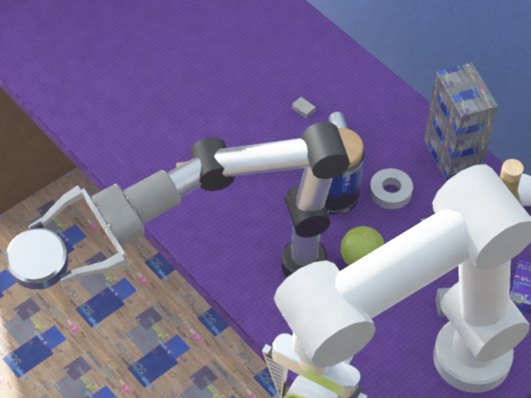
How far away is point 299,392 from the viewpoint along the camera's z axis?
5.477 feet

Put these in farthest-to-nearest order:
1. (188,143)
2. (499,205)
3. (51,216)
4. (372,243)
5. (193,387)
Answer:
(193,387)
(188,143)
(372,243)
(51,216)
(499,205)

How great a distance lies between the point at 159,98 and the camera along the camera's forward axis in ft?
7.040

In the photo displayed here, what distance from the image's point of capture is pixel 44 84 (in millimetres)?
2162

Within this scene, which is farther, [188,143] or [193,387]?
[193,387]

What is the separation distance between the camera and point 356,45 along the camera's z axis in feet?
7.299

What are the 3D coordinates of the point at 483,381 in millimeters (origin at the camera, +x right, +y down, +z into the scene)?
(320, 269, 1787)

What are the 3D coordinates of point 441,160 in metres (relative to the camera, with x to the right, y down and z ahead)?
(0.295, -0.065, 2.036)

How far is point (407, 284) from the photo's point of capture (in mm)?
1464

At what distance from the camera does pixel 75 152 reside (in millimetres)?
2073

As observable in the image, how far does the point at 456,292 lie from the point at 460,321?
0.136 feet

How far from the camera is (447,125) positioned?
1.967 metres

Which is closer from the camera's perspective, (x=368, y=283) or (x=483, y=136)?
(x=368, y=283)

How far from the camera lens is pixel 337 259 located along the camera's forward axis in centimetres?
195.0

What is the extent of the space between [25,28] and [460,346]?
3.324ft

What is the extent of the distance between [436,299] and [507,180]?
0.790 ft

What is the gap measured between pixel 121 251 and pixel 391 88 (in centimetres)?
66.5
